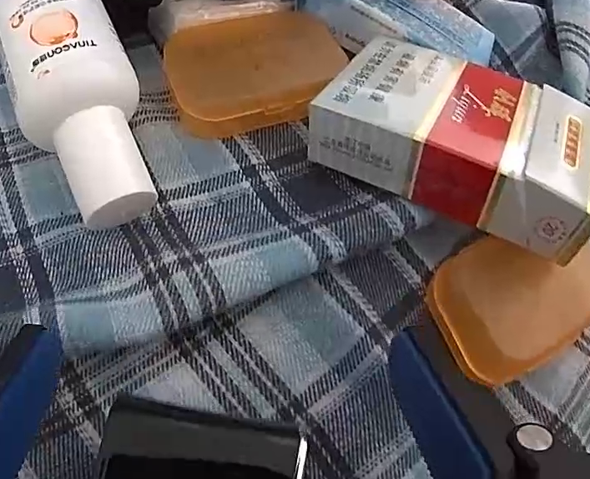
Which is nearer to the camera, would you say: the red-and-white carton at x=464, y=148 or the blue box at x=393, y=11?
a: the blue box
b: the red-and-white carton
b
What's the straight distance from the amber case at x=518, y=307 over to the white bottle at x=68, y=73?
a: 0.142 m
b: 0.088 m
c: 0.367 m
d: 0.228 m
a
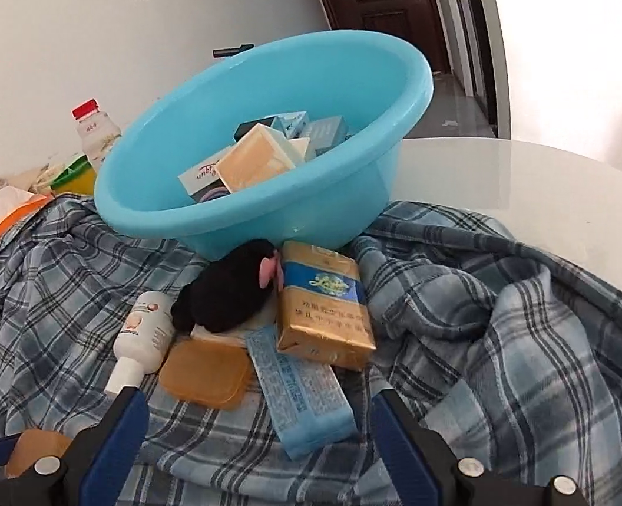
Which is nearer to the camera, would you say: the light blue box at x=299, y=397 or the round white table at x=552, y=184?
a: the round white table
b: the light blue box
b
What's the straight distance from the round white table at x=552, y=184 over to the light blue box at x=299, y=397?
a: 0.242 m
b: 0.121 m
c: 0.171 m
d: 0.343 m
d
